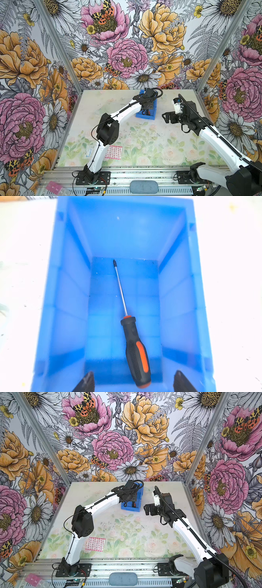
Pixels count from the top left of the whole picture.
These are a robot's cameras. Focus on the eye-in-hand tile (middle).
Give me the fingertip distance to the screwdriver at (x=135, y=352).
4 inches
